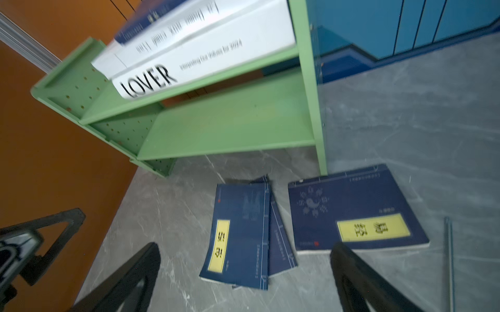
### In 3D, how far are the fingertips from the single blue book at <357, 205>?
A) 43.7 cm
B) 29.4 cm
B

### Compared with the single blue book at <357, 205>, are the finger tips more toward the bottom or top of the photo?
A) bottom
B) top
A

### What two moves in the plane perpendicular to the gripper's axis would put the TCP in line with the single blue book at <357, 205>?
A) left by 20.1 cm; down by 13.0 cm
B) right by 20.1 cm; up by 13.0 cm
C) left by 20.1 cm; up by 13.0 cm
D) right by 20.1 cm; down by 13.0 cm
D

